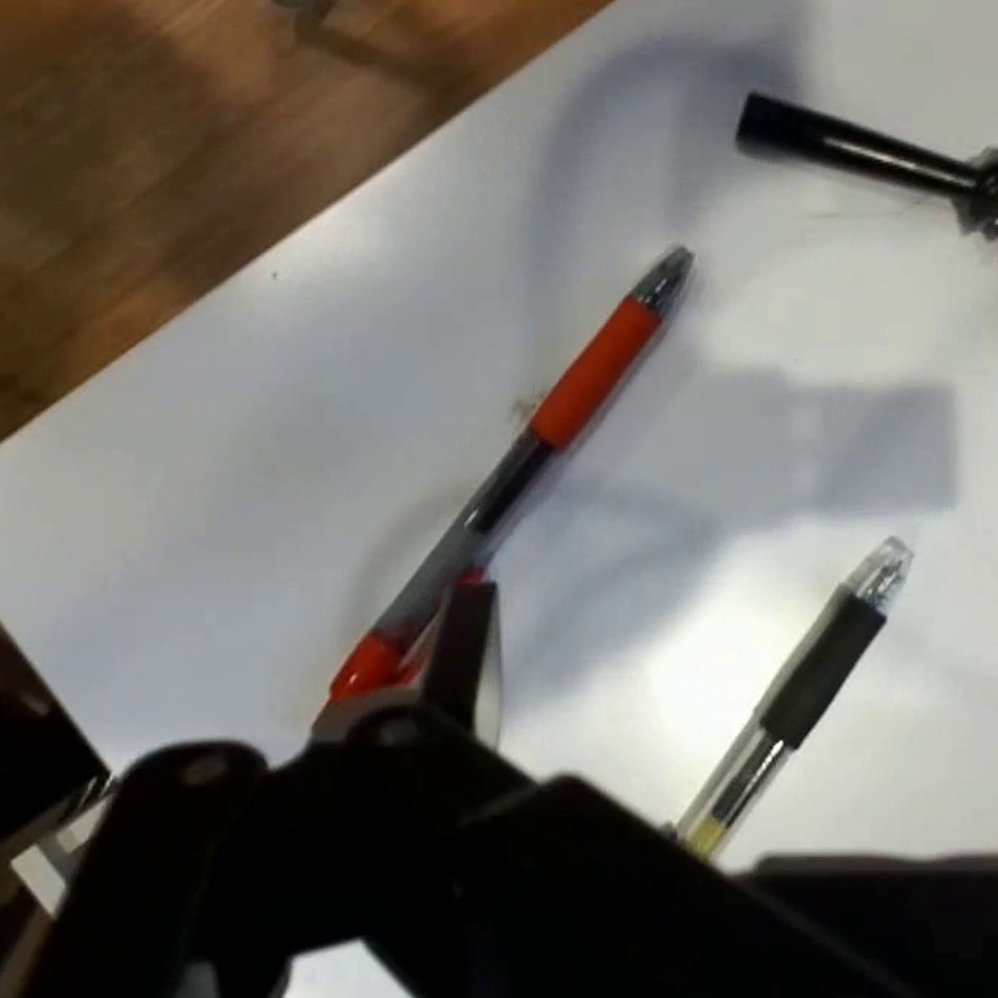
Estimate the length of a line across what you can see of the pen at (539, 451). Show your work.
Actual size ≈ 13.3 cm
Opposite edges: (353, 697), (690, 252)
Size in pixels = √((690 - 353)² + (697 - 252)²) = 558 px
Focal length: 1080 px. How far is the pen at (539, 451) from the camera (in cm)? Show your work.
Depth = focal length × actual size / size in pixels = 1080 × 13.3 / 558 = 25.7 cm
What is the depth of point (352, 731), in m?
0.12
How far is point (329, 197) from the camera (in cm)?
103.7
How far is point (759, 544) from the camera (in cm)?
26.6
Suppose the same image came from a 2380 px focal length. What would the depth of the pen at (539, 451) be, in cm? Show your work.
Depth = focal length × actual size / size in pixels = 2380 × 13.3 / 558 = 56.7 cm
